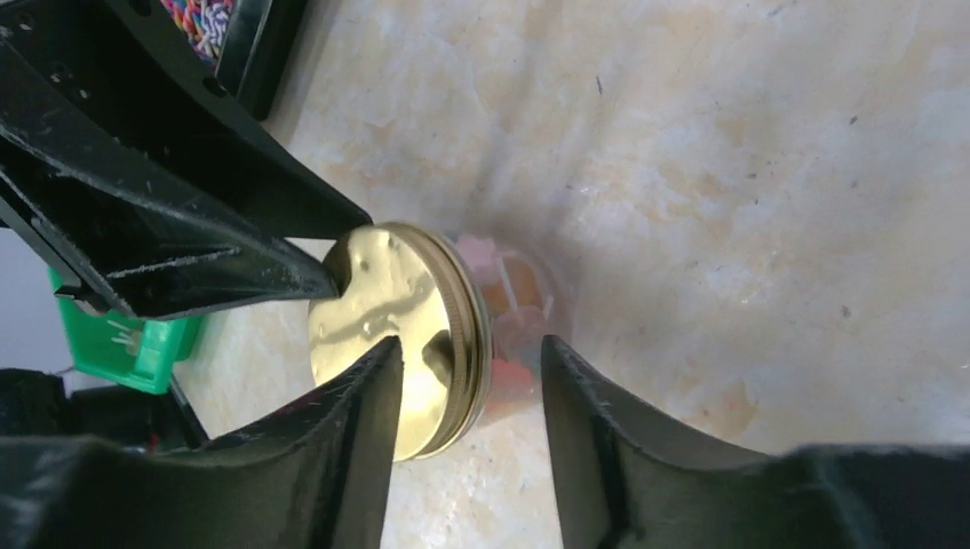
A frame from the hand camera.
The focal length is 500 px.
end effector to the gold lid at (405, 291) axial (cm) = 2
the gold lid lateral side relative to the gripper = left
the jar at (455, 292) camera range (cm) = 15
